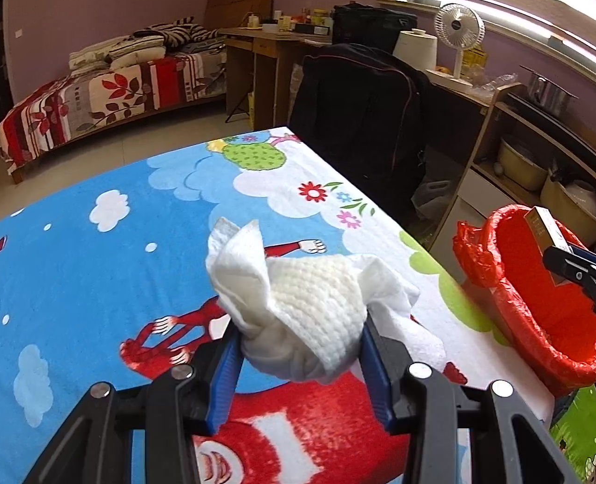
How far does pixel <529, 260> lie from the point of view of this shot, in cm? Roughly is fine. 35 cm
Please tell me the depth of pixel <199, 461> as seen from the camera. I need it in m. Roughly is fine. 0.14 m
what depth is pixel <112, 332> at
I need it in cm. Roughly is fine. 20 cm
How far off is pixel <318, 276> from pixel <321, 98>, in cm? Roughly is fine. 89 cm
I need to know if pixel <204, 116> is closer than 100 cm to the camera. nope
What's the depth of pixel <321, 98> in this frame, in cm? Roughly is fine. 85 cm
